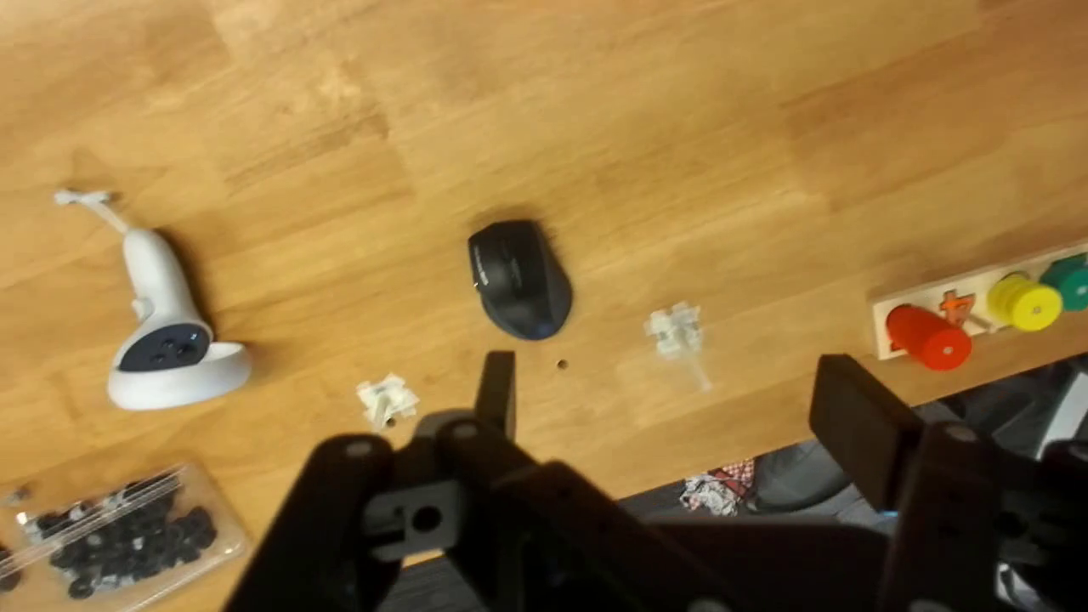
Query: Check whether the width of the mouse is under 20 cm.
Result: yes
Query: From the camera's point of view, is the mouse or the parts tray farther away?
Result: parts tray
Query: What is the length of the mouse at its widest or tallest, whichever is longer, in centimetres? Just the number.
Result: 9.9
